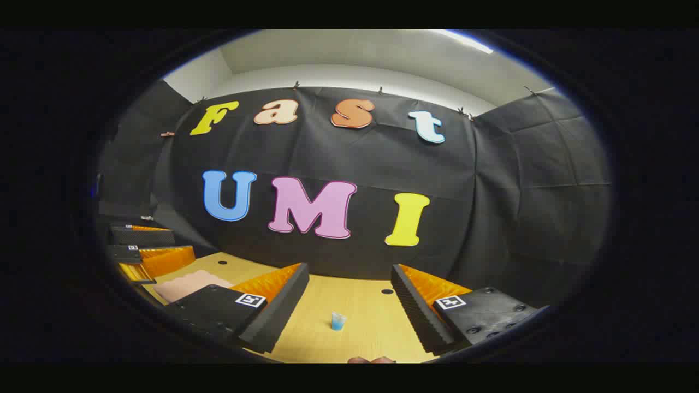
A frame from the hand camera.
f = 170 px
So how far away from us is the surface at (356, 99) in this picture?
About 651 mm from the camera.
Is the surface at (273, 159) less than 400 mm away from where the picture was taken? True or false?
False.
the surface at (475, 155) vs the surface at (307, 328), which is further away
The more distant is the surface at (475, 155).
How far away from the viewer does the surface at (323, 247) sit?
Approximately 711 mm.
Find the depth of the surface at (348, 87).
Approximately 663 mm.
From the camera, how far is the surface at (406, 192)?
692 mm.
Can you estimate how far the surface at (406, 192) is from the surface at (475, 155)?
It's about 559 mm.
